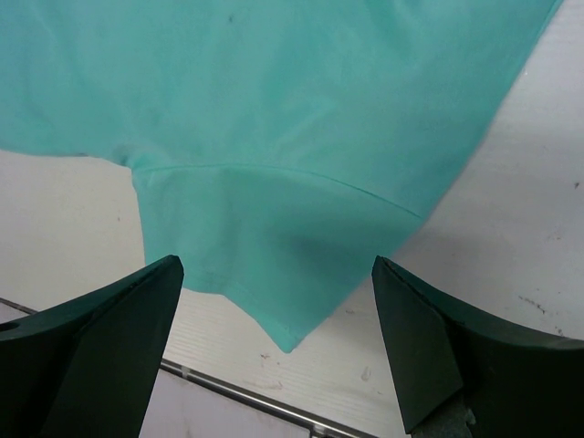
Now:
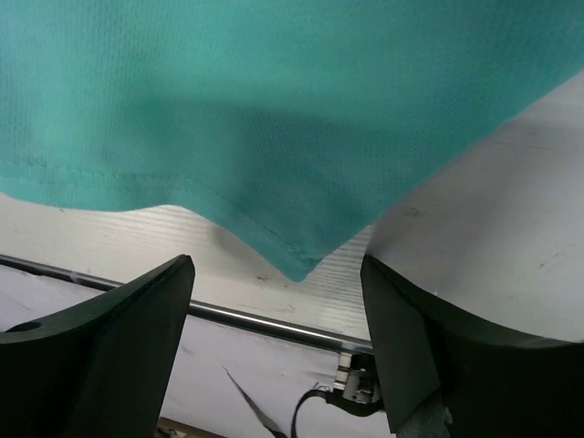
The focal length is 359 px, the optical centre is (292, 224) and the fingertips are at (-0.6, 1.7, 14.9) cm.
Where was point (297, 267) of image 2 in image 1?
[287, 338]
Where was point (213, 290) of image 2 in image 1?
[227, 367]
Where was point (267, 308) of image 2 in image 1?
[263, 386]
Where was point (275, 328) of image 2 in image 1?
[266, 406]
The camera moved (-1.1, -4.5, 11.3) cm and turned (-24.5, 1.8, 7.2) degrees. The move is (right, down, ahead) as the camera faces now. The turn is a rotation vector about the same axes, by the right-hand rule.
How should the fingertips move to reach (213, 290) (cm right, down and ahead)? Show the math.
Match in image 1: (227, 367)
Lens distortion: small
Without the rotation = (227, 367) rotated by (24.5, -1.8, -7.2) degrees = (228, 214)
Disparity in y = 214 - 290 = -76 px
Pixels from centre = 214 - 224 = -10 px
Depth = (focal length * move down - pixels from centre * move ahead) / disparity = (359 * (-4.5) - (-10) * 11.3) / (-76) = (-1615.5 - (-113)) / (-76) = -1502.5 / (-76) = 19.8 cm
Right of the camera = (x - centre x) * depth / focal length = (213 - 292) * 19.8 / 359 = -4.4 cm
Down from the camera = (y - centre y) * depth / focal length = (290 - 224) * 19.8 / 359 = 3.6 cm
From the fingertips = (right, down, depth) - fingertips = (-4.4, 3.6, 19.8) - (-0.6, 1.7, 14.9) = (-3.8, 1.9, 4.9) cm
Between the fingers? no
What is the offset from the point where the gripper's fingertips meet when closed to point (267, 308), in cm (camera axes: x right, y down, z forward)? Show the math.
Match in image 1: (263, 386)
Lens distortion: small
Without the rotation = (263, 386) rotated by (24.5, -1.8, -7.2) degrees = (264, 226)
Disparity in y = 226 - 308 = -82 px
Pixels from centre = 226 - 224 = 2 px
Depth = (focal length * move down - pixels from centre * move ahead) / disparity = (359 * (-4.5) - 2 * 11.3) / (-82) = (-1615.5 - 22.6) / (-82) = -1638.1 / (-82) = 20.0 cm
Right of the camera = (x - centre x) * depth / focal length = (267 - 292) * 20.0 / 359 = -1.4 cm
Down from the camera = (y - centre y) * depth / focal length = (308 - 224) * 20.0 / 359 = 4.7 cm
From the fingertips = (right, down, depth) - fingertips = (-1.4, 4.7, 20.0) - (-0.6, 1.7, 14.9) = (-0.8, 3.0, 5.1) cm
Between the fingers? no
